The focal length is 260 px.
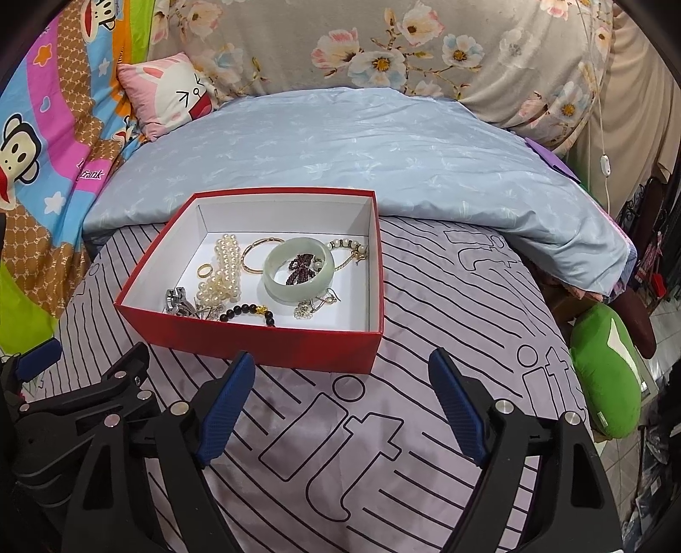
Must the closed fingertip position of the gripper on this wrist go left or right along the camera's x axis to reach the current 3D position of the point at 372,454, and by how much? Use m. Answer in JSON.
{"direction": "right", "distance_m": 0.021}

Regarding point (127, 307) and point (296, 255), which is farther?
point (296, 255)

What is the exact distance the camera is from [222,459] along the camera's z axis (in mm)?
156

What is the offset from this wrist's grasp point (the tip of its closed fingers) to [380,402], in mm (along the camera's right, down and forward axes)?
(29, 55, 63)

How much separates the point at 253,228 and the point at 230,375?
267 millimetres

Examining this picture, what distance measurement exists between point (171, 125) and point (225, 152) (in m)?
0.471

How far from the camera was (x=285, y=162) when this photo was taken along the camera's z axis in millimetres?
403

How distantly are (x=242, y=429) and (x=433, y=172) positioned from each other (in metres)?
0.448

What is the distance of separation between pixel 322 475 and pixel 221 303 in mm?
187

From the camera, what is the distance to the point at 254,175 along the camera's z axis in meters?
0.374

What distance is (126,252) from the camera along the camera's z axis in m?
0.303

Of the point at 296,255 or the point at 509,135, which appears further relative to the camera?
the point at 509,135

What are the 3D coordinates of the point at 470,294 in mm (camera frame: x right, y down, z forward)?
(140, 9, 262)

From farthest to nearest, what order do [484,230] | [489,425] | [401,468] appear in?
[484,230], [401,468], [489,425]

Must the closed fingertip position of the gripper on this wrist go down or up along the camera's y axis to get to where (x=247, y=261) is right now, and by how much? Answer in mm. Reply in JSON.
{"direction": "up", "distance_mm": 65}

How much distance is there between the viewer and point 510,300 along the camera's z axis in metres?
0.254

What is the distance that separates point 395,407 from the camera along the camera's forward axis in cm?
18.9

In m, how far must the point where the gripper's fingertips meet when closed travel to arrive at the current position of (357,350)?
0.049

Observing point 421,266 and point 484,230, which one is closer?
point 421,266

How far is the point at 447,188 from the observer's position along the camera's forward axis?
14.47 inches

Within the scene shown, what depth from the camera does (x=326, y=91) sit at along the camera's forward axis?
0.802 meters

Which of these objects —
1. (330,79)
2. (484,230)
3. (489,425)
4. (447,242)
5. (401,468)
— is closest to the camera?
(489,425)

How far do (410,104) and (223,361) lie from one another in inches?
37.31

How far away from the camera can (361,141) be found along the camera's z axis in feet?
1.575

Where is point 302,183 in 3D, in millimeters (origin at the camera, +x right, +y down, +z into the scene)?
(-55, -144, 348)

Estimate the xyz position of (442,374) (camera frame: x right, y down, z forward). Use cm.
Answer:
(3.9, 3.4, 9.3)

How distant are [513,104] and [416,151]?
736 mm
